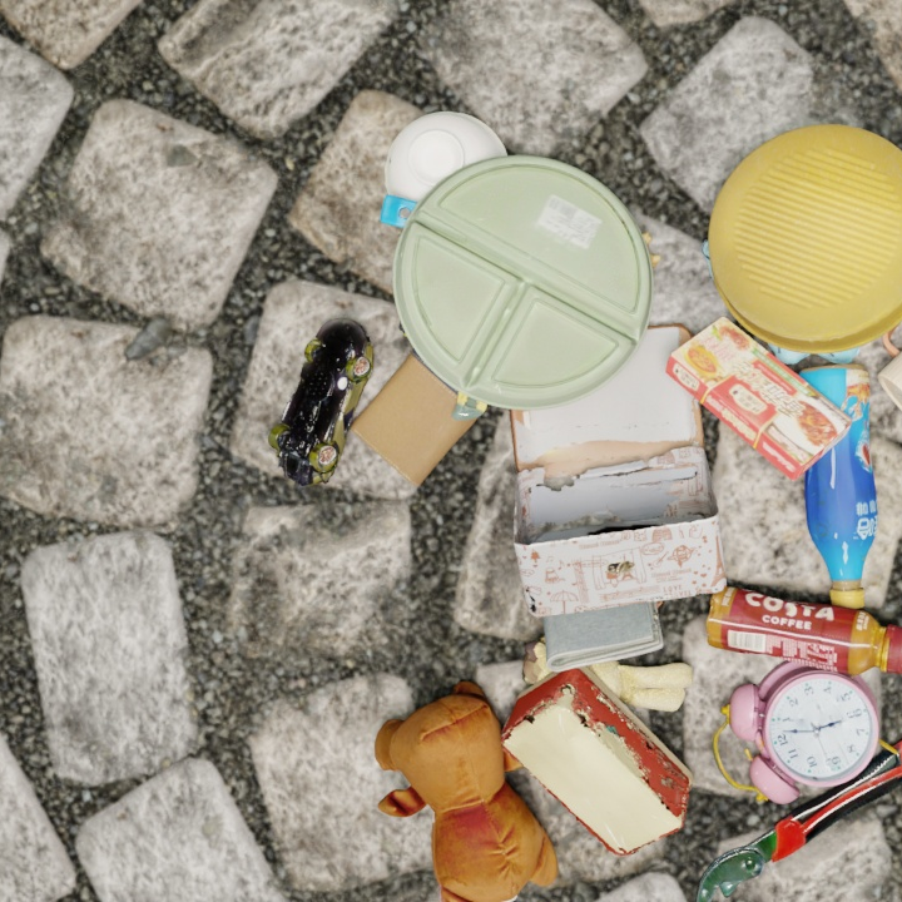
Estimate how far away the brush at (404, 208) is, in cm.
103.4
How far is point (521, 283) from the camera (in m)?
0.985
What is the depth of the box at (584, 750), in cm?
100.6
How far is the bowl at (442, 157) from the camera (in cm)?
104.4
